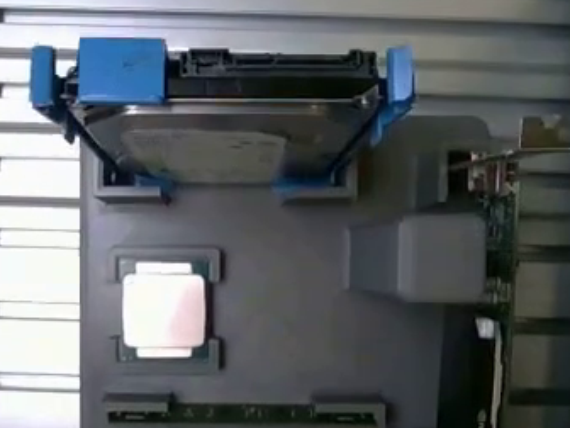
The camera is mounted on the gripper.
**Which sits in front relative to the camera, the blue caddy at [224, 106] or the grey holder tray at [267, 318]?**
Pretty sure it's the blue caddy.

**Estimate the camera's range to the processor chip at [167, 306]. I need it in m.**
Maybe 0.344 metres.

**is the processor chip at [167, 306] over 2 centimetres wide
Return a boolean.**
true

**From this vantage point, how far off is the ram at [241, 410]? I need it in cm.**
Estimated at 35.6 centimetres.

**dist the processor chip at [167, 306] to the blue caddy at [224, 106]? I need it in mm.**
~153 millimetres

